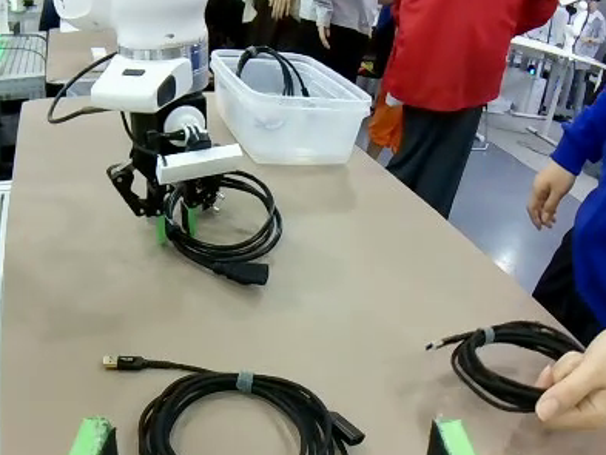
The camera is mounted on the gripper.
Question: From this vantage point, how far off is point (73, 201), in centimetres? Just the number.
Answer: 69.8

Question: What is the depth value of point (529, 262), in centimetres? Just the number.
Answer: 263.7

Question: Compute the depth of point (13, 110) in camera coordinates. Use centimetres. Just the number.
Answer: 274.6

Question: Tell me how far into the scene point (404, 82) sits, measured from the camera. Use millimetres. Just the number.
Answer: 1836

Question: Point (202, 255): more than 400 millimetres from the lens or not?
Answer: yes

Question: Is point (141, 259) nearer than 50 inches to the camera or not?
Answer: yes

